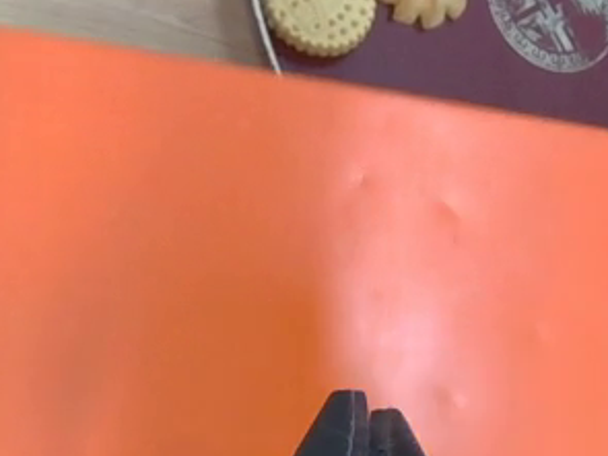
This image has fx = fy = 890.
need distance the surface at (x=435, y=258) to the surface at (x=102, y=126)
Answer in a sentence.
The real-world distance between the surface at (x=435, y=258) and the surface at (x=102, y=126) is approximately 8.0 cm.
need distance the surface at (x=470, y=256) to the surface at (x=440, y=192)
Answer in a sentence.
The real-world distance between the surface at (x=470, y=256) and the surface at (x=440, y=192) is approximately 1.7 cm.
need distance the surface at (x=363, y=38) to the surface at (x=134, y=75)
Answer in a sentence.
The real-world distance between the surface at (x=363, y=38) and the surface at (x=134, y=75) is approximately 18.8 cm.
